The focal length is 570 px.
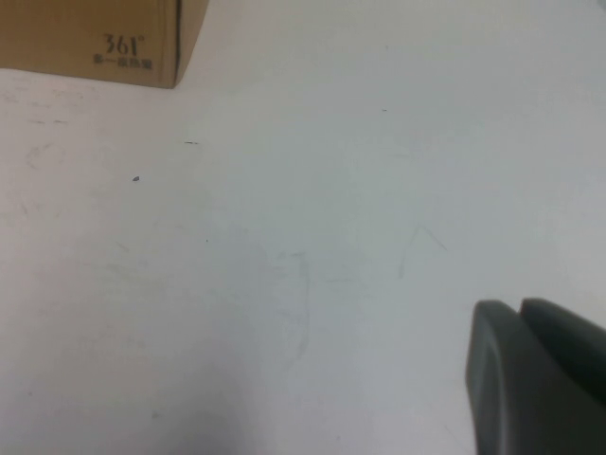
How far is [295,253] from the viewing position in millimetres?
322

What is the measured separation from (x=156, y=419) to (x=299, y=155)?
204mm

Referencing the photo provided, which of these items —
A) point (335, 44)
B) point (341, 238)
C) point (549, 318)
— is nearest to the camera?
point (549, 318)

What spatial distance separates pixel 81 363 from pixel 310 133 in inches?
8.77

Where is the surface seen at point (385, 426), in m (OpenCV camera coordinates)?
(0.037, 0.080, 0.250)

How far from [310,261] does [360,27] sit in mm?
286

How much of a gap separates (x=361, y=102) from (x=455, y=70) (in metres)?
0.10

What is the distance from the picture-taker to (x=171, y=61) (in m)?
0.41

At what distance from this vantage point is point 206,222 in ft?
1.08

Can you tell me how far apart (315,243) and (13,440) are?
0.18 m

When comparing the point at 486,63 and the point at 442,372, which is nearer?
the point at 442,372

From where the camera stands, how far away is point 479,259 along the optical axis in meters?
0.33

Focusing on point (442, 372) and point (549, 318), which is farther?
point (442, 372)

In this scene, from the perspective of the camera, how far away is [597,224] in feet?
1.21

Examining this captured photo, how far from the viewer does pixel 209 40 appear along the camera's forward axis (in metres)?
0.48

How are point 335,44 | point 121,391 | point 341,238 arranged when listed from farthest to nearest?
point 335,44, point 341,238, point 121,391

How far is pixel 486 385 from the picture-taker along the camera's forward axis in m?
0.10

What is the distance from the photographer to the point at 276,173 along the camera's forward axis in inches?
14.55

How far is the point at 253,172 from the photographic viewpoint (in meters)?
0.37

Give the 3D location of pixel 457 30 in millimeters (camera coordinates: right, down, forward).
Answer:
(143, -192, 531)

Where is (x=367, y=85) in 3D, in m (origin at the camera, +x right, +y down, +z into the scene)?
(0.053, -0.122, 0.455)

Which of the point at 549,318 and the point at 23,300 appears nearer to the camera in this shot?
the point at 549,318

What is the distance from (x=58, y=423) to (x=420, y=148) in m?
0.28
